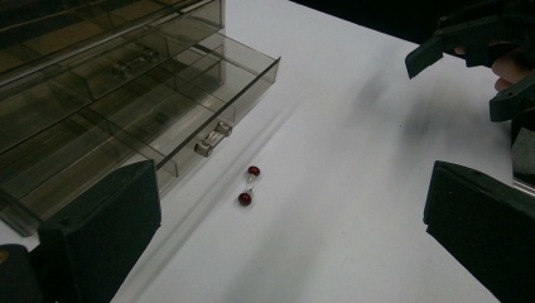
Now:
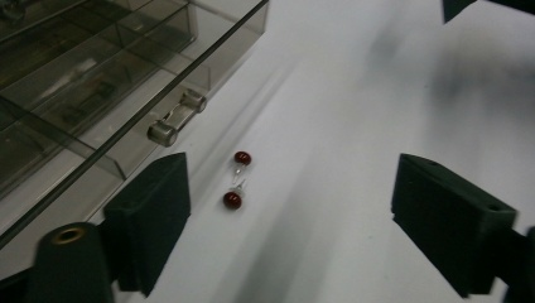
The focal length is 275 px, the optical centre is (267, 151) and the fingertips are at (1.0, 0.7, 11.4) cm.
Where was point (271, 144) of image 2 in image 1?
[276, 162]
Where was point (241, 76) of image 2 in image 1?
[257, 112]
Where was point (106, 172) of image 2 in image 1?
[164, 170]
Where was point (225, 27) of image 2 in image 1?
[247, 77]
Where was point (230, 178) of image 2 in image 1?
[244, 184]
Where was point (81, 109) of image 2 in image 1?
[145, 130]
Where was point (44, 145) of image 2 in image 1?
[121, 153]
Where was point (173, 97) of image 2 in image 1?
[211, 126]
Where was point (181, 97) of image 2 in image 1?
[216, 126]
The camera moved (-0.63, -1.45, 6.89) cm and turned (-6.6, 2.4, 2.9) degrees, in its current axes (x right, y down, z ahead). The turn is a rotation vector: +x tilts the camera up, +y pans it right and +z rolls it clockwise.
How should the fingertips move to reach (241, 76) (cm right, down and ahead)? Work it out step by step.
Same point in image 1: (257, 112)
Lens distortion: small
With the camera's turn undone = (257, 112) rotated by (6.6, -2.4, -2.9) degrees = (242, 80)
Disparity in y = 80 − 76 = 4 px, too small to triangulate
Estimated depth ≈ 23.1 cm
Right of the camera = (x − centre x) × depth ÷ focal length = (241 − 267) × 23.1 ÷ 275 = -2.2 cm
Down from the camera = (y − centre y) × depth ÷ focal length = (76 − 151) × 23.1 ÷ 275 = -6.3 cm
Offset = (right, down, depth) − fingertips = (-2.2, -6.3, 23.1) − (1.0, 0.7, 11.4) = (-3.2, -7.0, 11.7) cm
Between the fingers? no
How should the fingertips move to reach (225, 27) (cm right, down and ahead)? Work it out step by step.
Same point in image 1: (247, 77)
Lens distortion: small
With the camera's turn undone = (247, 77) rotated by (6.6, -2.4, -2.9) degrees = (230, 43)
Disparity in y = 43 − 27 = 16 px
Pixels from centre = 43 − 151 = -108 px
Depth = (focal length × move down − pixels from centre × move ahead) ÷ disparity = (275 × (-1.45) − (-108) × 6.89) ÷ 16 = (-398.75 − (-744.12)) ÷ 16 = 345.37 ÷ 16 = 21.6 cm
Right of the camera ≈ -3.4 cm
Down from the camera ≈ -9.9 cm
Offset = (right, down, depth) − fingertips = (-3.4, -9.9, 21.6) − (1.0, 0.7, 11.4) = (-4.4, -10.6, 10.2) cm
Between the fingers? no
